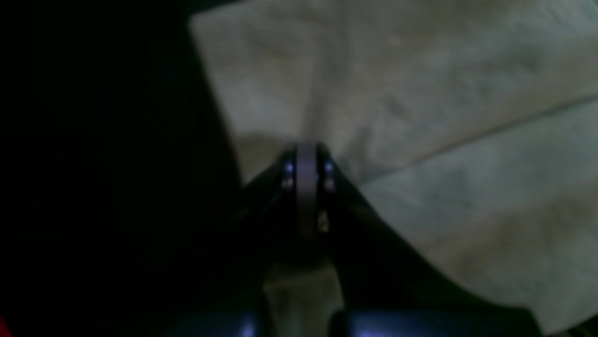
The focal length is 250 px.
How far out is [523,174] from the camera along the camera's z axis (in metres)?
0.12

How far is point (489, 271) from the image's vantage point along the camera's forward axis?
0.13 metres

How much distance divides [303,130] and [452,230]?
0.09 meters

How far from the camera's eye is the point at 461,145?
0.12 m

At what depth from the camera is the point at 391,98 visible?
119 mm

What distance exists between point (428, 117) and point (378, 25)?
48mm

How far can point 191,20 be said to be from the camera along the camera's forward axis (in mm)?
114

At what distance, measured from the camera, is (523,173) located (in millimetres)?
120

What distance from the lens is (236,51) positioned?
114mm

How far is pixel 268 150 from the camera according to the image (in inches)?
4.56

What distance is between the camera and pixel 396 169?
12.0 cm

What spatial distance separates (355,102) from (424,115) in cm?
3.3

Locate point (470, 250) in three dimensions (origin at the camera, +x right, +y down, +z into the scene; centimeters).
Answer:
(8.2, 3.9, 12.4)

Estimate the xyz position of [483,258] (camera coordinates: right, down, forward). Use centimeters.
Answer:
(9.0, 4.3, 12.5)

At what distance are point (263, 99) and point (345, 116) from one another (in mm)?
38

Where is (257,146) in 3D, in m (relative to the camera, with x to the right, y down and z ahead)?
(-0.021, -0.011, 0.116)

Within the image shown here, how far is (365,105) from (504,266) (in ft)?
0.35
